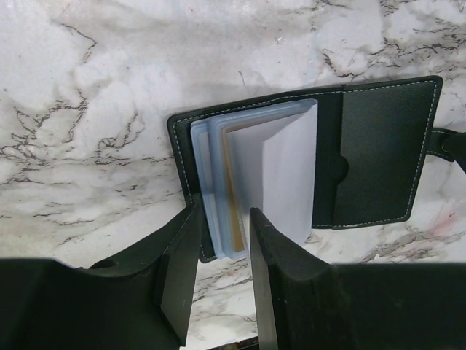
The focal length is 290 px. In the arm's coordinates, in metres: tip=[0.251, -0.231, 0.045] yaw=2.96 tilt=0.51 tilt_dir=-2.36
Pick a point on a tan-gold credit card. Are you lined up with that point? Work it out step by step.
Tan-gold credit card: at (231, 211)
Going straight down, the gripper lands at: (214, 197)
Offset right in the picture ≈ 0.010 m
Offset up in the picture ≈ -0.009 m
Picture right, in the arm's axes = (cos(yaw), sin(yaw)) = (cos(2.96), sin(2.96)) = (-0.984, 0.181)
Picture up, in the arm's axes = (-sin(yaw), cos(yaw)) = (-0.181, -0.984)
Move = offset right · picture right + offset up · picture up = 0.010 · (-0.984, 0.181) + (-0.009) · (-0.181, -0.984) = (-0.008, 0.011) m
Goal = tip + move = (0.251, -0.231) + (-0.008, 0.011) = (0.243, -0.220) m
Length of the move = √((-0.008)² + 0.011²) = 0.014 m
Lined up (within 0.02 m)? 0.014 < 0.02, so yes
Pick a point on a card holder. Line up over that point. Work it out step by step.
Card holder: at (378, 146)
Going straight down, the gripper lands at: (214, 197)
Offset right in the picture ≈ 0.105 m
Offset up in the picture ≈ 0.022 m
Picture right, in the arm's axes = (cos(yaw), sin(yaw)) = (cos(2.96), sin(2.96)) = (-0.984, 0.181)
Picture up, in the arm's axes = (-sin(yaw), cos(yaw)) = (-0.181, -0.984)
Move = offset right · picture right + offset up · picture up = 0.105 · (-0.984, 0.181) + 0.022 · (-0.181, -0.984) = (-0.107, -0.003) m
Goal = tip + move = (0.251, -0.231) + (-0.107, -0.003) = (0.144, -0.234) m
Length of the move = √((-0.107)² + (-0.003)²) = 0.107 m
Lined up already (within 0.02 m)? 0.107 ≥ 0.02, so no
